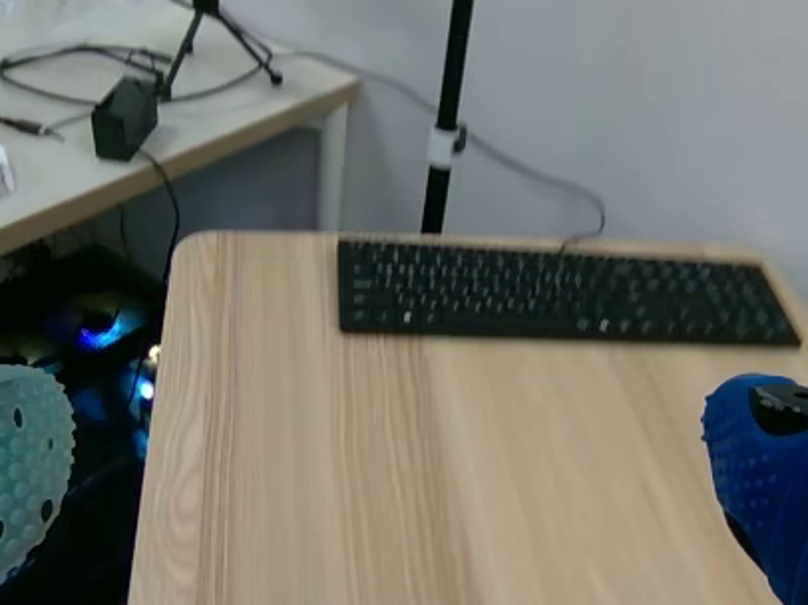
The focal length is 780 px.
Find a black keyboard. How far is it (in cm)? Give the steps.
Pixel: (566, 287)
Edge pixels: (339, 285), (781, 303)
Size in pixels = sqrt((781 - 339)^2 + (303 - 285)^2) = 442 px
Actual size ≈ 40.5 cm
Distance = focal length * actual size / size in pixels = 780 * 40.5 / 442 = 71.5 cm
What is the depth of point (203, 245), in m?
0.682
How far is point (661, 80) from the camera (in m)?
0.775
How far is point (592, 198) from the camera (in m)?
0.884
